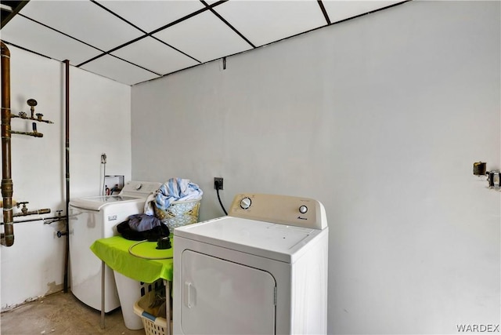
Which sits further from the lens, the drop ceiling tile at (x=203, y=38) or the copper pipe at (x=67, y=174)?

The copper pipe

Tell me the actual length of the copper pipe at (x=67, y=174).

238 centimeters

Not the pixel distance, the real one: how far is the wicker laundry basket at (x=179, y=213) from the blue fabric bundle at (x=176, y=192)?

20 centimeters

